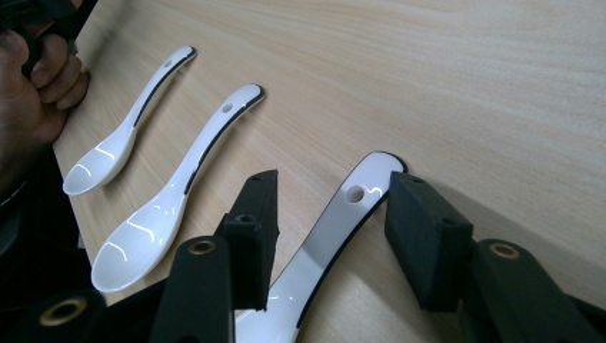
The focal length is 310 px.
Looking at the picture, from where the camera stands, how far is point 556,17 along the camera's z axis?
99mm

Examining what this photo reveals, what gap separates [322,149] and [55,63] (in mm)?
302

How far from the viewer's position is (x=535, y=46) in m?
0.10

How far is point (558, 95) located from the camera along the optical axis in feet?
0.30

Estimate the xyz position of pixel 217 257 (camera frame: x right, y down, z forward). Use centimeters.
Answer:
(-1.8, 1.8, 6.5)

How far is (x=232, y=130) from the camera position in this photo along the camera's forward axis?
17.3 cm

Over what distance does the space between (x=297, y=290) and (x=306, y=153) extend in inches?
2.29

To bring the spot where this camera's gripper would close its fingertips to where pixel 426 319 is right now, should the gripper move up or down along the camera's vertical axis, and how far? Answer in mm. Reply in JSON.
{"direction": "down", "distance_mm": 39}

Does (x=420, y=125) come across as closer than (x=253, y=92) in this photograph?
Yes

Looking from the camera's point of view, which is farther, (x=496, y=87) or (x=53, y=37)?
(x=53, y=37)

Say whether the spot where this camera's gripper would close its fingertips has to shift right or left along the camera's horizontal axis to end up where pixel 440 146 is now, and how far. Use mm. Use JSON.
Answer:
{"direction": "right", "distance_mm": 39}

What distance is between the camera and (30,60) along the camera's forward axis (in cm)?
27.6

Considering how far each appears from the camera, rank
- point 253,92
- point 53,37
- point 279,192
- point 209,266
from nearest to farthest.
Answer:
1. point 209,266
2. point 279,192
3. point 253,92
4. point 53,37

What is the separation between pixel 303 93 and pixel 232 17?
0.10 m

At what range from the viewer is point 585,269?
0.08m

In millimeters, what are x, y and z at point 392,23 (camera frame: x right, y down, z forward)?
(39, -64, 134)

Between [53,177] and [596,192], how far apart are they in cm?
45.0

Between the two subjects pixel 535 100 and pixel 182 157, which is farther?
pixel 182 157

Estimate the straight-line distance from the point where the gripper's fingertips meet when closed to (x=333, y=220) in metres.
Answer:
0.01

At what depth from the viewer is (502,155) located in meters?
0.10

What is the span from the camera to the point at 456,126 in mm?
107

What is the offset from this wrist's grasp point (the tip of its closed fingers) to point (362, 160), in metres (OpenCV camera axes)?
(0.014, -0.011, 0.009)

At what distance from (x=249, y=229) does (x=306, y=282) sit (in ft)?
0.17

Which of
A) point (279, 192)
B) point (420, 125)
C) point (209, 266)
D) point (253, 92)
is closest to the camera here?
point (209, 266)

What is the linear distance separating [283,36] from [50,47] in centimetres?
25.5

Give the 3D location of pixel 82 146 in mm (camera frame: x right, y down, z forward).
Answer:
(-204, -23, 286)

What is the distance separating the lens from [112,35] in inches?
13.12
